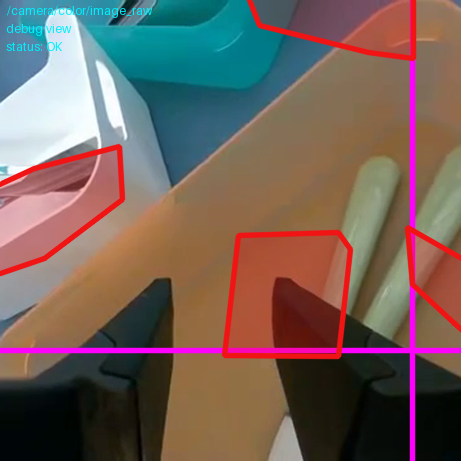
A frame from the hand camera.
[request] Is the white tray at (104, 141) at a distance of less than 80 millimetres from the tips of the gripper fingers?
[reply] no
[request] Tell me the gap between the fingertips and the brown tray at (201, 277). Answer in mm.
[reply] 129
